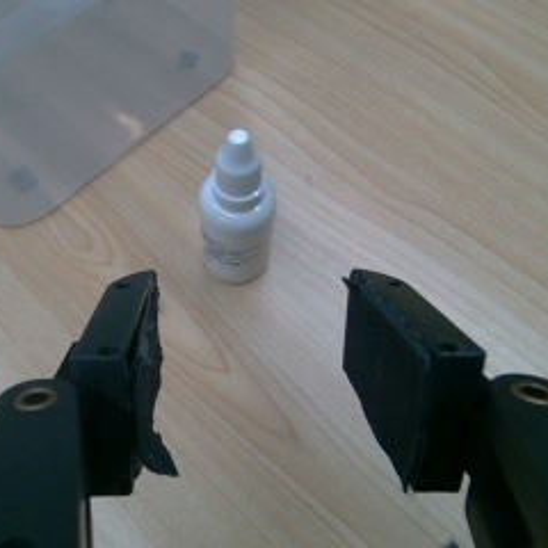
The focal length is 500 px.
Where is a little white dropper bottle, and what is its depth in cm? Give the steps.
Location: (238, 211)
Endpoints: (199, 205), (275, 205)
Apparent size = 275 - 199 = 76 px
Real size ≈ 2.9 cm
Distance from the camera = focal length × real size / apparent size = 500 × 2.9 / 76 = 19.1 cm
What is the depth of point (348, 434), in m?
0.201
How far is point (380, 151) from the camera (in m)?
0.261
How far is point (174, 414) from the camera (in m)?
0.206
